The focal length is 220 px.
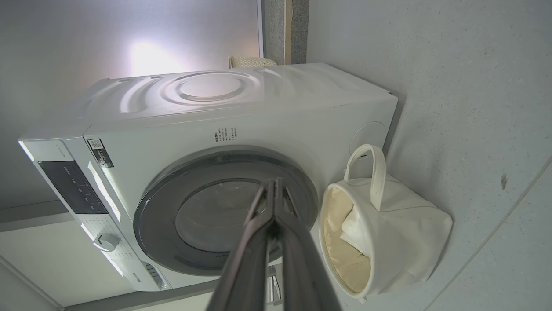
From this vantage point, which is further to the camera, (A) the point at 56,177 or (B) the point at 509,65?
(A) the point at 56,177

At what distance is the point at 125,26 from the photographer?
1.00 m

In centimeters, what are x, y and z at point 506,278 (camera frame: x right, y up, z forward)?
(38.6, -20.6, 34.0)

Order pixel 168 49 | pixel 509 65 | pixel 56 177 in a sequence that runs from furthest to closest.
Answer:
pixel 168 49, pixel 56 177, pixel 509 65

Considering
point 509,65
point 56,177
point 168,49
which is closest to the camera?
point 509,65

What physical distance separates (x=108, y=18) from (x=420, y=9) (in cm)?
124.1

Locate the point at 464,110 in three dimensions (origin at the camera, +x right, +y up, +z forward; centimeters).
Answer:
(34.0, 8.2, 38.1)

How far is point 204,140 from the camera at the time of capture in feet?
1.51

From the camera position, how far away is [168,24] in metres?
1.05

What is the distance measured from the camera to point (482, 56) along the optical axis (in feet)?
1.12

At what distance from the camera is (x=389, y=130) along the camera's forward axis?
1.842 ft

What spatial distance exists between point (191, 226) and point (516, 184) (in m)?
0.69

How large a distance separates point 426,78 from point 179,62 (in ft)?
3.75

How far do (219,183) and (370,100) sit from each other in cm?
40.2

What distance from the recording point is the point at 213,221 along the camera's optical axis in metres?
0.63

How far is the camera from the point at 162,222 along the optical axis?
52.0 centimetres

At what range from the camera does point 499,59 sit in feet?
1.05

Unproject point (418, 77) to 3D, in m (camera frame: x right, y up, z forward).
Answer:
(0.309, 0.170, 0.465)

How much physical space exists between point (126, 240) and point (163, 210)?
164 mm

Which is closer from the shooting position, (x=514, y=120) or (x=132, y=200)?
(x=514, y=120)

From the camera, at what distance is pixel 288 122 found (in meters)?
0.48

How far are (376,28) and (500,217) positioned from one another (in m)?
0.50

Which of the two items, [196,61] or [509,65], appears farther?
[196,61]
